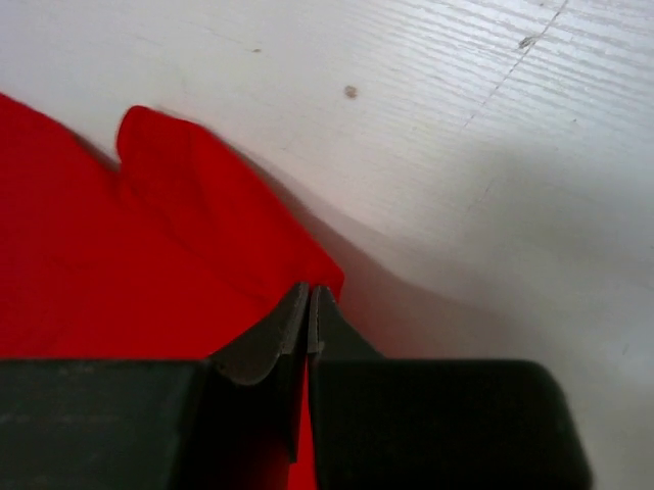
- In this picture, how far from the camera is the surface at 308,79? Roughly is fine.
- Roughly 8 in
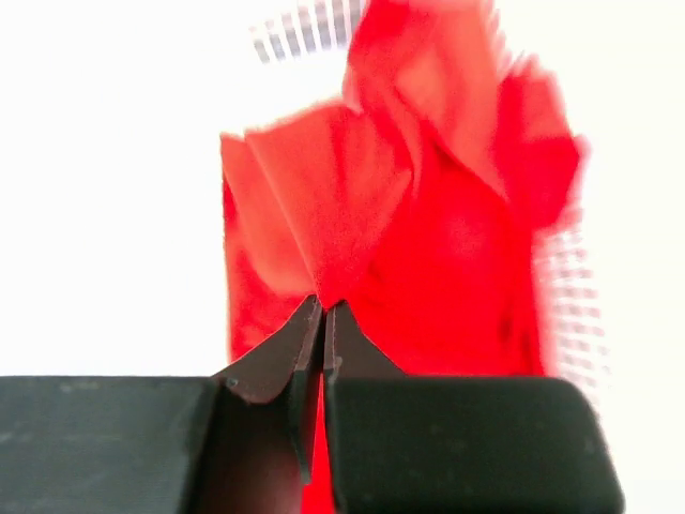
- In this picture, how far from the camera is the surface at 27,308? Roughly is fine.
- Roughly 12 in
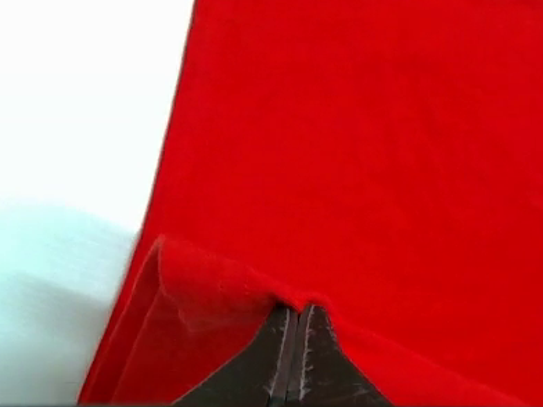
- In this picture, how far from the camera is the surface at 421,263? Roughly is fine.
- Roughly 12 in
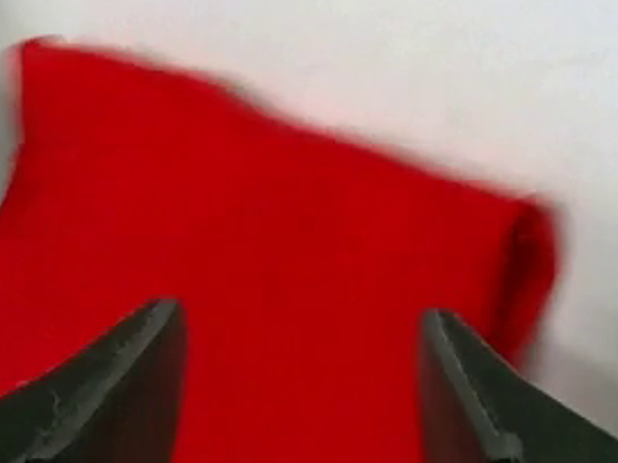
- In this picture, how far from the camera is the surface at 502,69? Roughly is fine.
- Roughly 9 in
